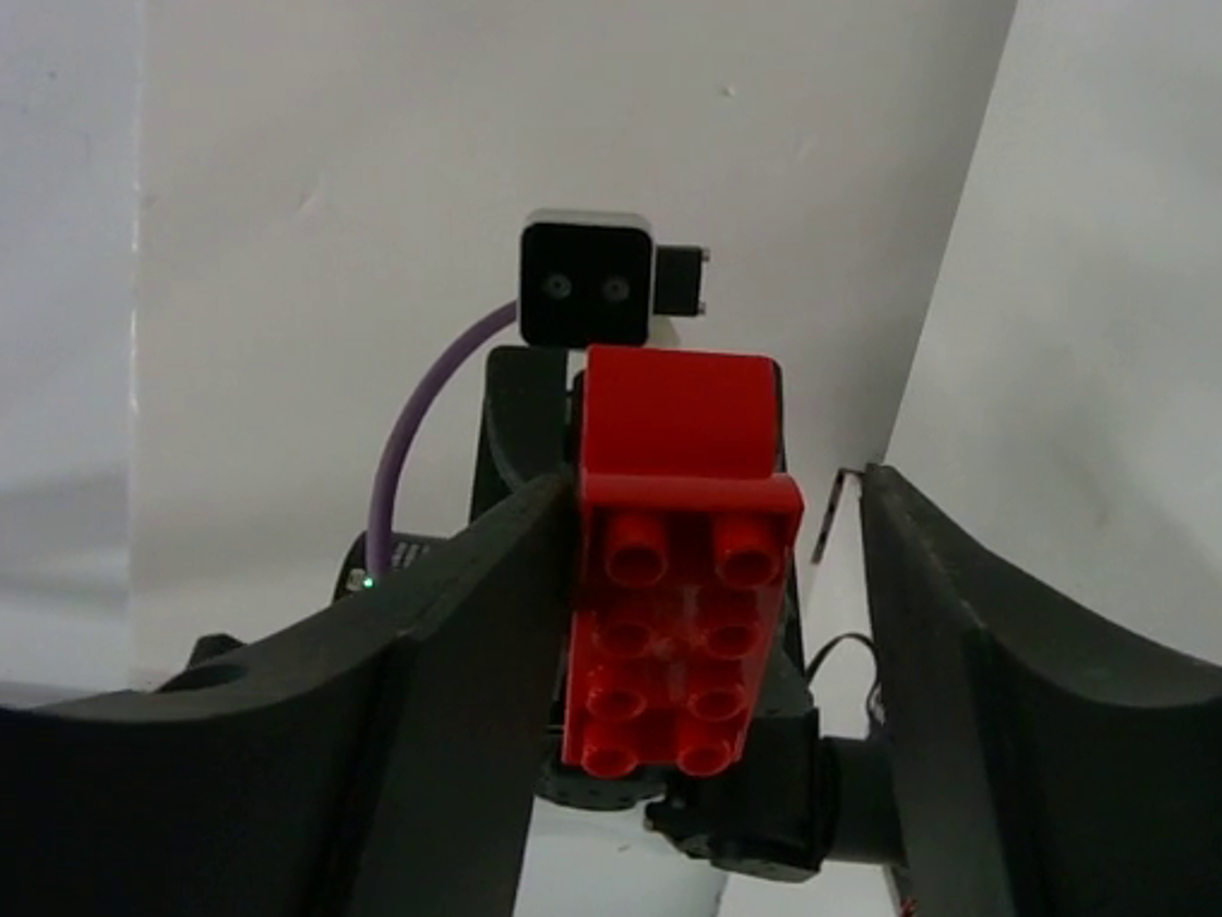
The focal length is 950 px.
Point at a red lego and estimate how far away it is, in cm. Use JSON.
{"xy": [690, 512], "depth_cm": 13.7}
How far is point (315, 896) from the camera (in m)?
0.065
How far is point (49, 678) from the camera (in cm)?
81.0
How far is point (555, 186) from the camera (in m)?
0.663
